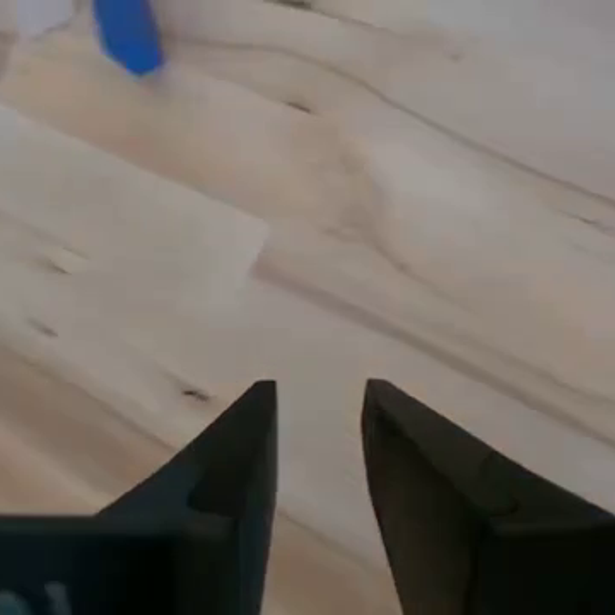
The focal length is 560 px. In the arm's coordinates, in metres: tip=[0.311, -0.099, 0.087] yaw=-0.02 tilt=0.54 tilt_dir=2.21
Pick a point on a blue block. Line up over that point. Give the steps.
Blue block: at (123, 36)
Spot straight below the gripper: (393, 378)
Gap right in the picture ≈ -0.096 m
Gap up in the picture ≈ 0.127 m
Picture right, in the arm's axes = (cos(yaw), sin(yaw)) = (cos(-0.02), sin(-0.02)) = (1.000, -0.020)
Picture up, in the arm's axes = (-sin(yaw), cos(yaw)) = (0.020, 1.000)
Move = gap right × picture right + gap up × picture up = -0.096 × (1.000, -0.020) + 0.127 × (0.020, 1.000) = (-0.093, 0.129) m
New position = tip + move = (0.311, -0.099) + (-0.093, 0.129) = (0.218, 0.030) m
Distance to move = √((-0.093)² + 0.129²) = 0.159 m
Lined up already (within 0.02 m)? 0.159 ≥ 0.02, so no
